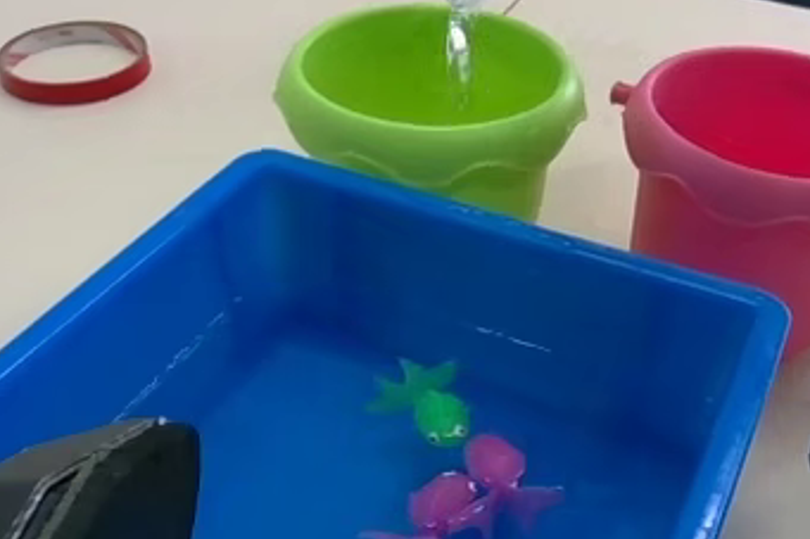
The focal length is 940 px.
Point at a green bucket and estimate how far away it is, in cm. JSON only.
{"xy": [459, 157], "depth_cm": 34.0}
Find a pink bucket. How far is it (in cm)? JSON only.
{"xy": [770, 205], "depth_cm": 33.0}
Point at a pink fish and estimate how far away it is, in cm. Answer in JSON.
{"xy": [450, 504], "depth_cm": 29.1}
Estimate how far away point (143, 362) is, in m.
0.305
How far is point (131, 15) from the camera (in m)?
0.642
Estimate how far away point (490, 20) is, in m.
0.420
